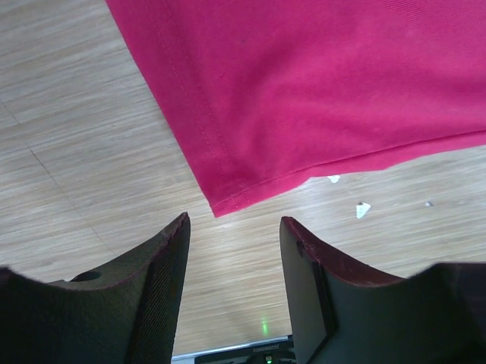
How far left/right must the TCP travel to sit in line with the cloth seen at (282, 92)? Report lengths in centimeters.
Right 2.1 centimeters.
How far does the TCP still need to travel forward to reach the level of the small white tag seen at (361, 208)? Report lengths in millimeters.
33 millimeters.
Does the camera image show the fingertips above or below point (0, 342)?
Above.
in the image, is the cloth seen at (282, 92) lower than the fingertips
No.
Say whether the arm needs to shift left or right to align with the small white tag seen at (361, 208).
Right.
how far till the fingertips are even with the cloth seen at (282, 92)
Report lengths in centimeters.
3.5 centimeters.
